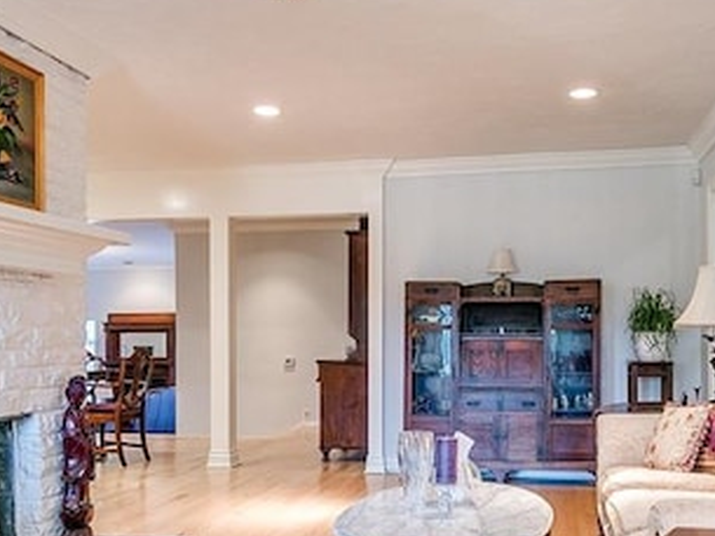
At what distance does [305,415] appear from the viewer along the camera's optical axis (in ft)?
30.3

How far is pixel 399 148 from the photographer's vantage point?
5.93 meters

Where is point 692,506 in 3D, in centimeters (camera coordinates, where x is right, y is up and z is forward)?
(73, -52, 156)

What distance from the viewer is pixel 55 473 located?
3831 millimetres

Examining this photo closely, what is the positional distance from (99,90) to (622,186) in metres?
3.79

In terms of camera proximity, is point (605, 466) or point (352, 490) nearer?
point (605, 466)

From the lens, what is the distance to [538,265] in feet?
19.9

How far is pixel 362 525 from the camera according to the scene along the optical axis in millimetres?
2587

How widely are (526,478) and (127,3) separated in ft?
13.7

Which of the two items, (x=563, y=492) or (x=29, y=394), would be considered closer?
(x=29, y=394)

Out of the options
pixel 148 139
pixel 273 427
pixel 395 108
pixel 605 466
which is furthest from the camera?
pixel 273 427

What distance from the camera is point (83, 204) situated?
4.16 metres

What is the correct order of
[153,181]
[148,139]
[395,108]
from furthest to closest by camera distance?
[153,181] > [148,139] > [395,108]

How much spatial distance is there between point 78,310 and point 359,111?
6.82ft

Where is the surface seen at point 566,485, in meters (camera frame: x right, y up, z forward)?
(1.56, -1.63, 5.45)

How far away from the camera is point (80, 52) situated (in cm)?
405

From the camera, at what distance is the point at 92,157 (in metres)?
6.40

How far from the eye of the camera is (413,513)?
108 inches

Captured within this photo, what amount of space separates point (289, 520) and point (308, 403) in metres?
4.62

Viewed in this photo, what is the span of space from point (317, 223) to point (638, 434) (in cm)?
445

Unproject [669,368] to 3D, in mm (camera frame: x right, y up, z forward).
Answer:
(2280, -738, 5330)

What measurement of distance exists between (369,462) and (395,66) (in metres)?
3.32

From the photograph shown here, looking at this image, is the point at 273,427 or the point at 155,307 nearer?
the point at 273,427
